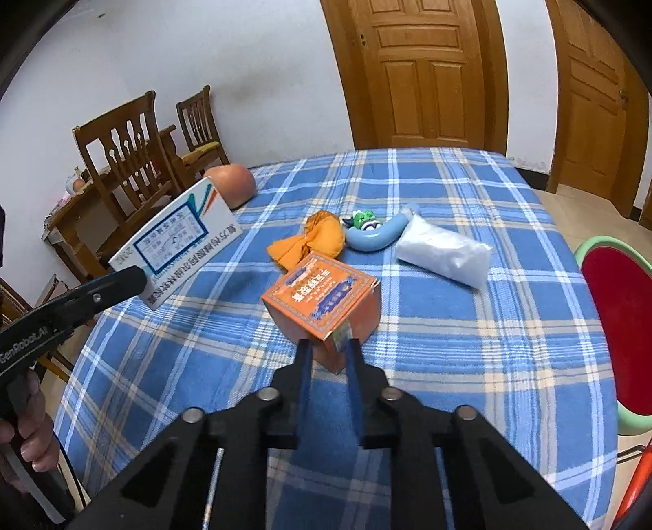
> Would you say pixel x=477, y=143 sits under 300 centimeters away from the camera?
Yep.
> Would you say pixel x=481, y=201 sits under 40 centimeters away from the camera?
Yep.
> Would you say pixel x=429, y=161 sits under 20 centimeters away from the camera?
Nope.
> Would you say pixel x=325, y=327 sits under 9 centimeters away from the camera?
Nope.
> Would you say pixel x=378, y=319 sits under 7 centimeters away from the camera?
Nope.
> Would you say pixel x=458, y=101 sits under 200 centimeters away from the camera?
Yep.
